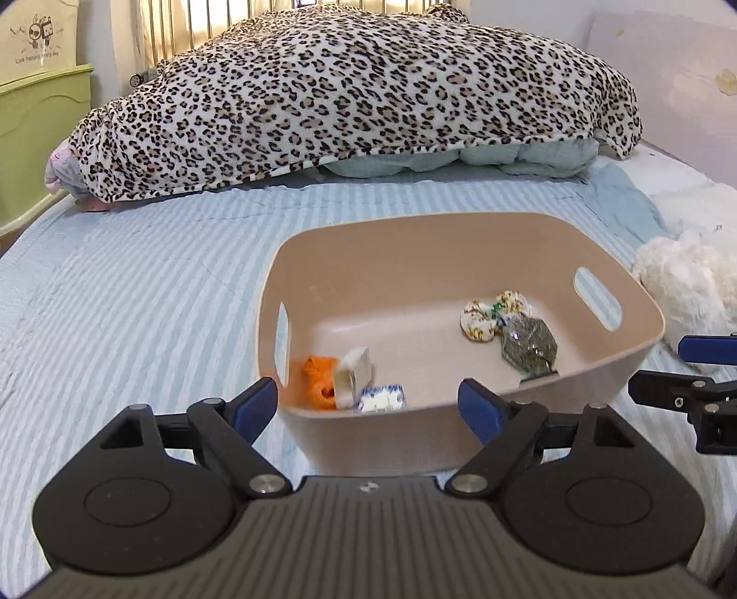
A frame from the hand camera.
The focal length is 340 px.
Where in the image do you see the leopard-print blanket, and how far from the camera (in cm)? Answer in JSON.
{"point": [360, 91], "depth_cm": 56}
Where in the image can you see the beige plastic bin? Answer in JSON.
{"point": [413, 247]}
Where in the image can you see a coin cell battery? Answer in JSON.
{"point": null}
